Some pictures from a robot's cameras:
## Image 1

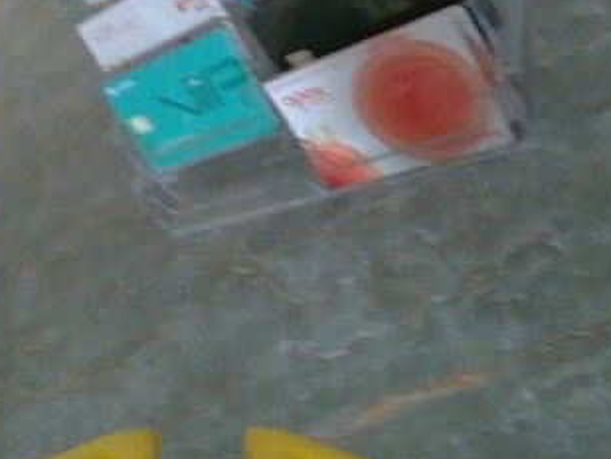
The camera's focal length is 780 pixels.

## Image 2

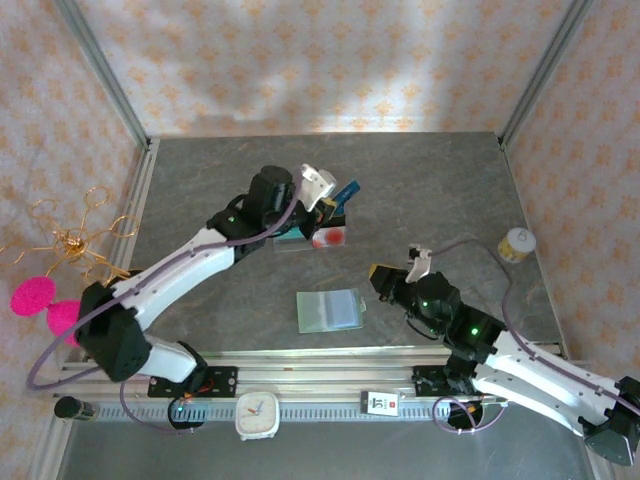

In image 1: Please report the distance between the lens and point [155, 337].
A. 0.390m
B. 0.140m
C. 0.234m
A.
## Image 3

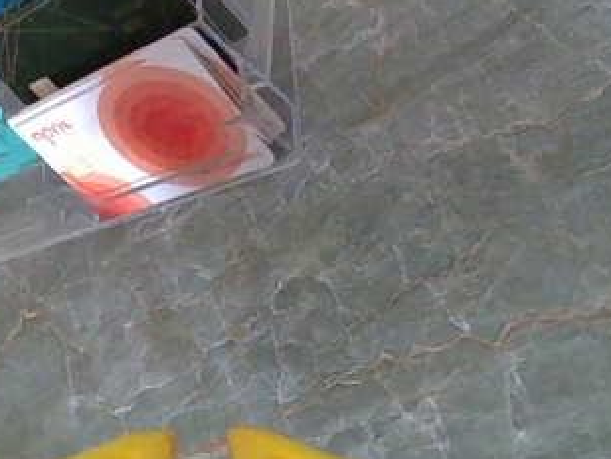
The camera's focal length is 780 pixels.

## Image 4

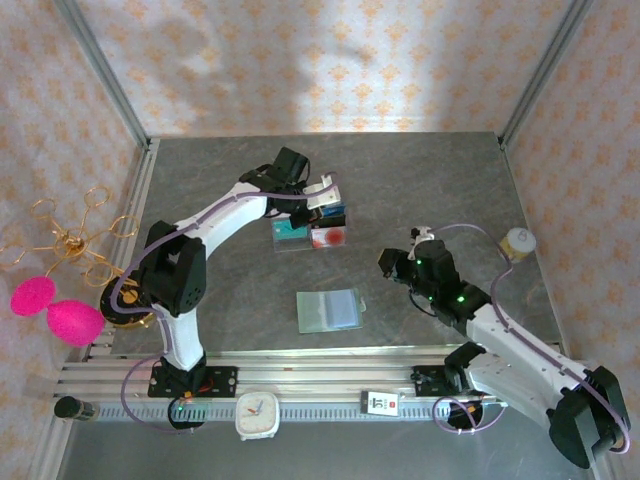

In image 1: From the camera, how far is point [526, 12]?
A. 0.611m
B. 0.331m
B.
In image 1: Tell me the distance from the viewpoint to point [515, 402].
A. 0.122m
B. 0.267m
B.
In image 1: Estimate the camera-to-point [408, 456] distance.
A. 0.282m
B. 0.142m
A.
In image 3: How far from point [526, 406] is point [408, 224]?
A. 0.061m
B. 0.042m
A.
